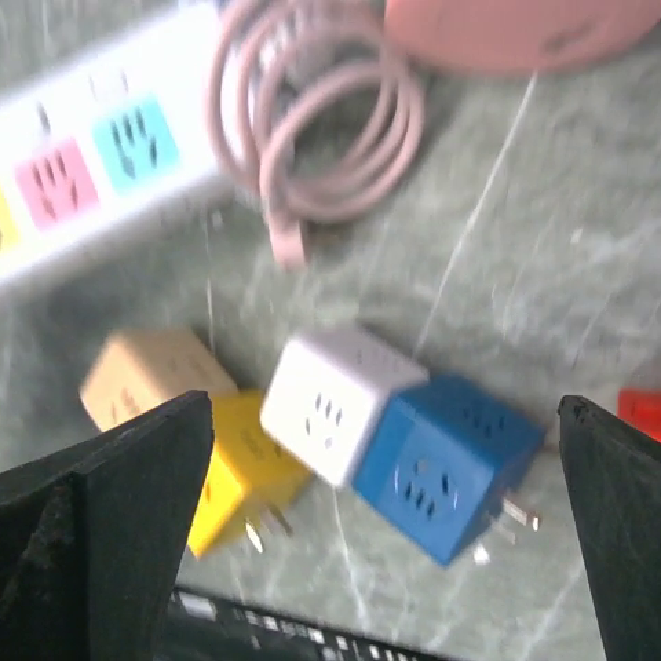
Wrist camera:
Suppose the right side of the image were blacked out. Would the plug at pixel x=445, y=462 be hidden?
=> Yes.
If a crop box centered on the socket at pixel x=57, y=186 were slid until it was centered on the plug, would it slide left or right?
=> Right.
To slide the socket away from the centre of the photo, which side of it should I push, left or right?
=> Right.
